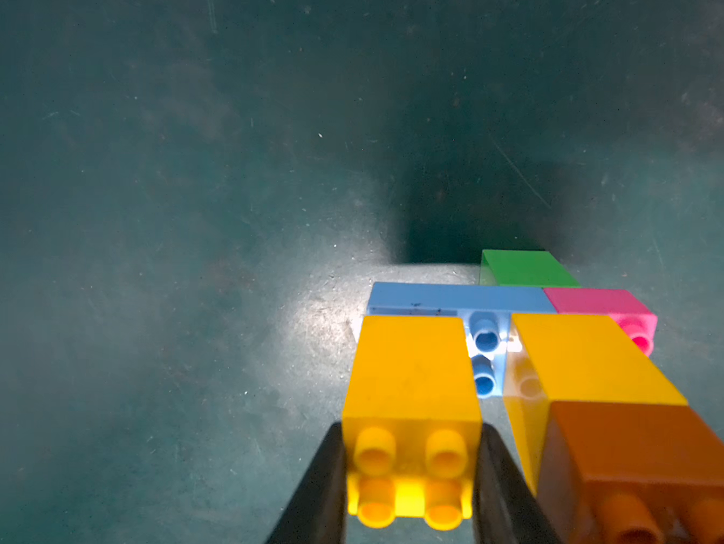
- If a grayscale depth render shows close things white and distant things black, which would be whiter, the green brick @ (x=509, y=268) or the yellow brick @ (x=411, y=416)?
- The yellow brick.
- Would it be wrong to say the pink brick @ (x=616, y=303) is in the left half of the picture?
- Yes.
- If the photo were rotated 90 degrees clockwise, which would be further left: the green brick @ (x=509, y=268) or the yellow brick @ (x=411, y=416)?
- The yellow brick.
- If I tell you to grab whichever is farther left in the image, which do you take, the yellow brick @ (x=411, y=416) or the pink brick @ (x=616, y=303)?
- The yellow brick.
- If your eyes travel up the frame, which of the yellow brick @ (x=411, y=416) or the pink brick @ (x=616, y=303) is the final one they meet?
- The pink brick.
